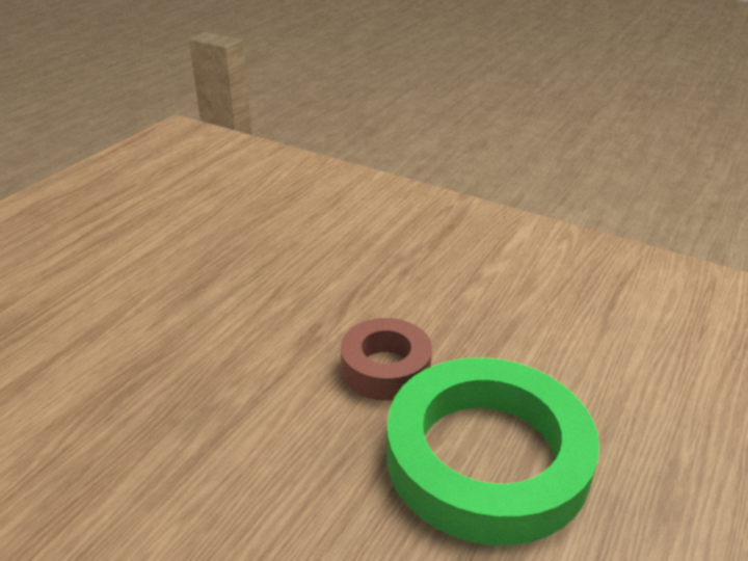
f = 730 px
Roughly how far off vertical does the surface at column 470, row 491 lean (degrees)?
around 90 deg
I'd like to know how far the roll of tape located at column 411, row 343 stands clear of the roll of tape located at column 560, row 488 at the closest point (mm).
around 6 mm
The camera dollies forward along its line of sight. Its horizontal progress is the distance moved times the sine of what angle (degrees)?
around 54 deg
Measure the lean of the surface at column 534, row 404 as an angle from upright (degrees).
around 0 deg
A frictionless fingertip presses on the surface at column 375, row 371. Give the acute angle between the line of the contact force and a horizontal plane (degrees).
around 88 deg
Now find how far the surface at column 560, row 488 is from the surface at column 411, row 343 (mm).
around 137 mm
